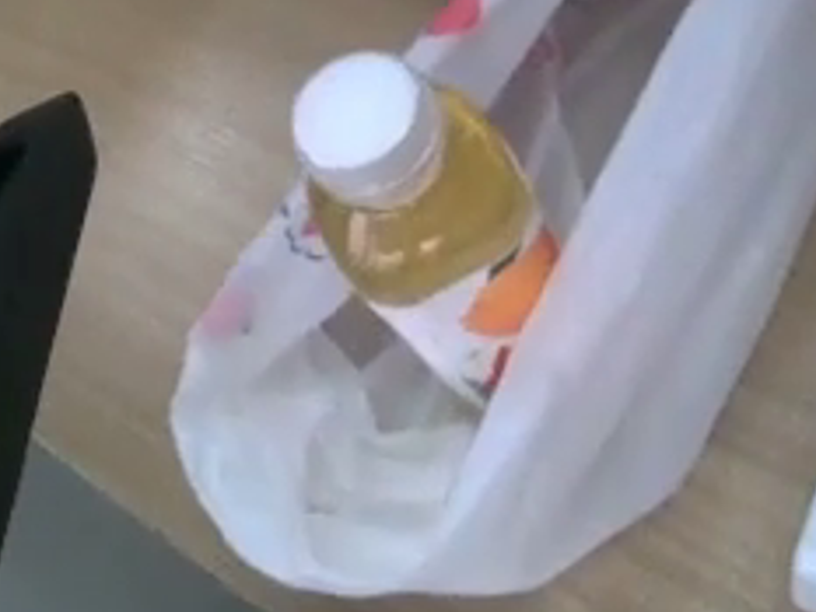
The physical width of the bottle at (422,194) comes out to 59 mm.
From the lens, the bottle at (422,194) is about 304 mm away.
